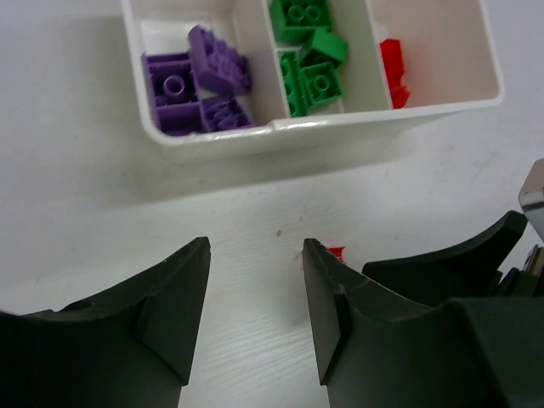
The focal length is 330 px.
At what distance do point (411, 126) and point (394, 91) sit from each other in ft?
0.120

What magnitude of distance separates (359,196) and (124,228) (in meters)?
0.207

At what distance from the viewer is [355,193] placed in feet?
1.037

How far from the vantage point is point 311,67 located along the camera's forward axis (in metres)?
0.276

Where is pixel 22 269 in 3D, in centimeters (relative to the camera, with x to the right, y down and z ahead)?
(-17.1, 4.2, 22.3)

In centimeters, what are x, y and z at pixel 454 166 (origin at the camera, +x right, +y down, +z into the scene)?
(19.8, -4.7, 36.1)

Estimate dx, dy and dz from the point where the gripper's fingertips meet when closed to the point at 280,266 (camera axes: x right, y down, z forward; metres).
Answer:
(0.012, 0.033, 0.136)

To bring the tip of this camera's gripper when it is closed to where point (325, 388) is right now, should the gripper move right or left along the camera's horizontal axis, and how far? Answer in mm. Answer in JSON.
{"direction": "right", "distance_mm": 21}

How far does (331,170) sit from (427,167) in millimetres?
115

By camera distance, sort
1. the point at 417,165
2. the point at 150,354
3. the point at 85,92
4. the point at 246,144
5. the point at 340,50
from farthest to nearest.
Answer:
the point at 417,165, the point at 340,50, the point at 85,92, the point at 246,144, the point at 150,354

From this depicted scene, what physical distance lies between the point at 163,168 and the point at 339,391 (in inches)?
8.60

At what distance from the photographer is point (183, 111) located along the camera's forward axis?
0.227 m

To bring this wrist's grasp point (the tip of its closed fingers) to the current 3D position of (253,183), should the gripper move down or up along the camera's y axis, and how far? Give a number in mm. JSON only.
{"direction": "up", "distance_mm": 38}

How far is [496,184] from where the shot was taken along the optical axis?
38.1cm

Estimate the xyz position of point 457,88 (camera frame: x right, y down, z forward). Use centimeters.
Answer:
(16.0, -10.4, 28.7)

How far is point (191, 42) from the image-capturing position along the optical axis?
226mm

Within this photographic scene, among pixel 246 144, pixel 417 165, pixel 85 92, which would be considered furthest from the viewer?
pixel 417 165

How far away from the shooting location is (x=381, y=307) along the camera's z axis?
7.3cm

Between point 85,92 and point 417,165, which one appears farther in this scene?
point 417,165

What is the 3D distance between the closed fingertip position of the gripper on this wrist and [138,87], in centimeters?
10.3

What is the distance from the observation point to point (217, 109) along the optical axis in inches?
10.01

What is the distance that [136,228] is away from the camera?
0.249 metres

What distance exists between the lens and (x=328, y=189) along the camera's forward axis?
12.07 inches

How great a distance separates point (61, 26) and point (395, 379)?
30.6 centimetres

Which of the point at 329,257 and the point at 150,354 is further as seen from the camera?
the point at 329,257

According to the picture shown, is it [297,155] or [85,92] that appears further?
[297,155]

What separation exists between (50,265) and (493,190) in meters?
0.439
